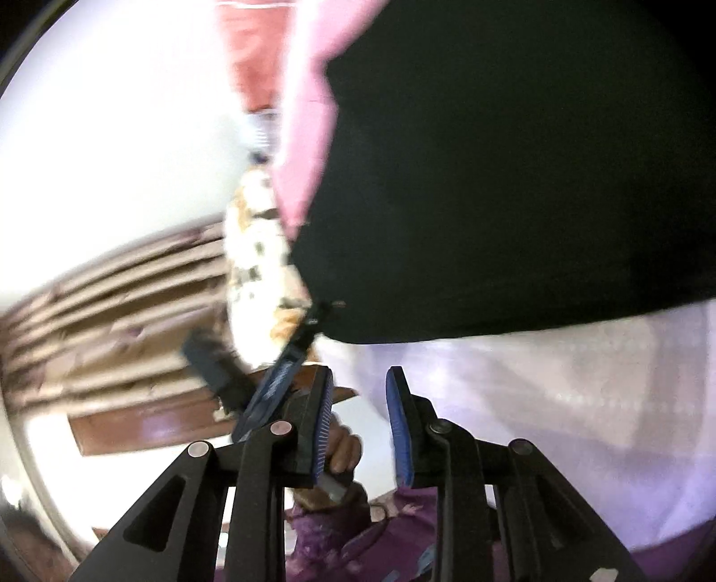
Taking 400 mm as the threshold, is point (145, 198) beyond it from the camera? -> yes
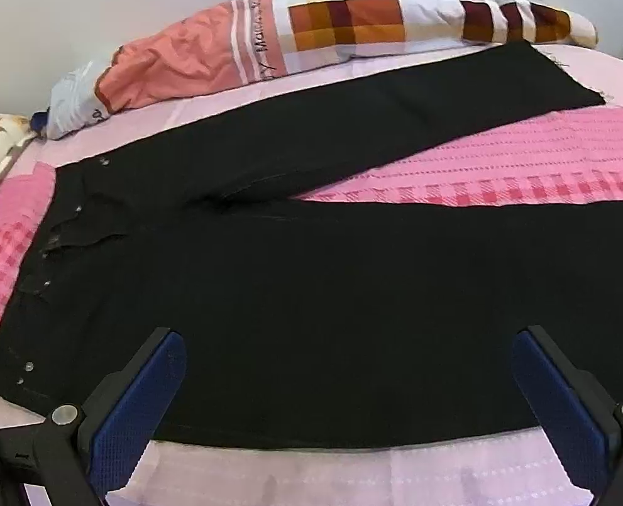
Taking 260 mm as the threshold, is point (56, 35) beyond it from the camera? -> yes
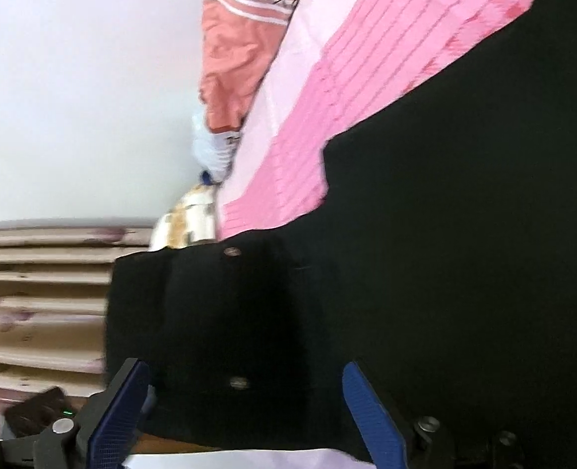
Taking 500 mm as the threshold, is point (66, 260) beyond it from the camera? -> yes
